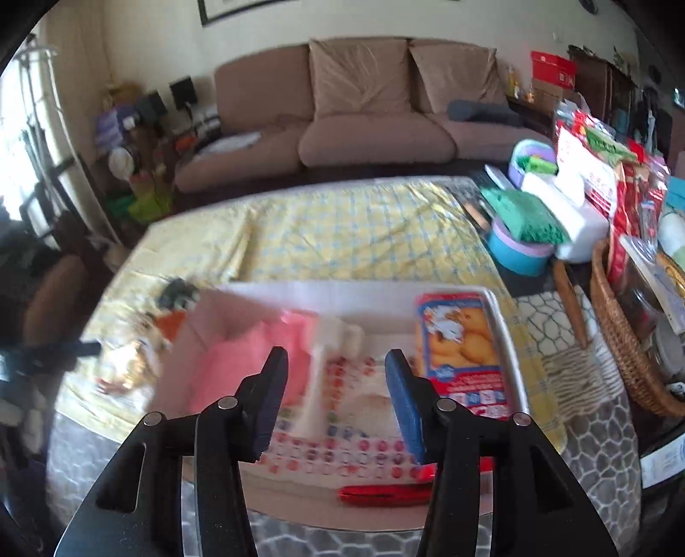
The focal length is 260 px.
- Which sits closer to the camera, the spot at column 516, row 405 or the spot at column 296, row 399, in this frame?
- The spot at column 516, row 405
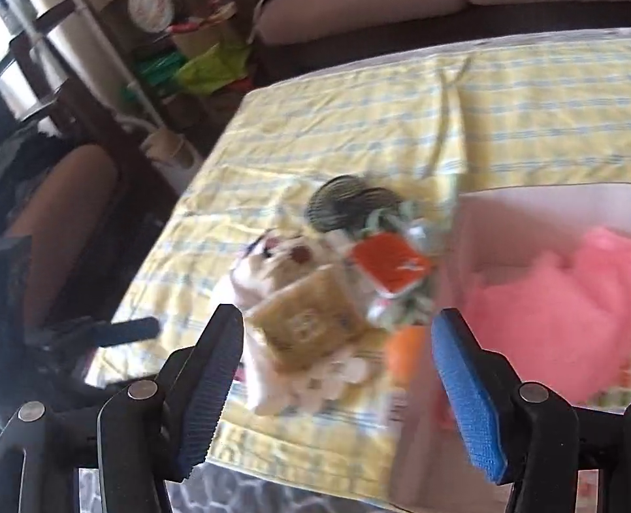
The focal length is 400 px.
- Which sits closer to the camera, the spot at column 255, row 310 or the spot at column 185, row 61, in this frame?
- The spot at column 255, row 310
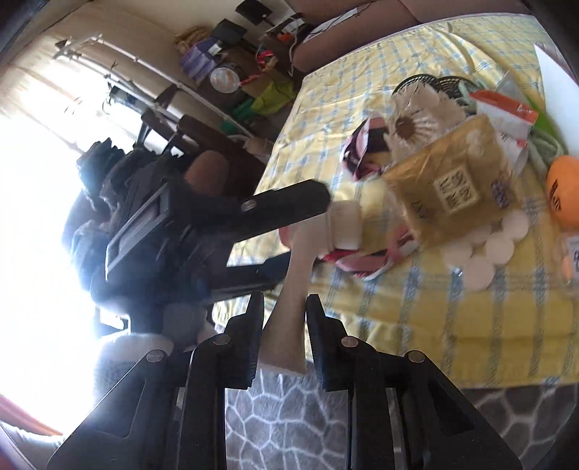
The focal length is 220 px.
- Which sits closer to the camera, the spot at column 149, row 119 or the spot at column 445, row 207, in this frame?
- The spot at column 445, row 207
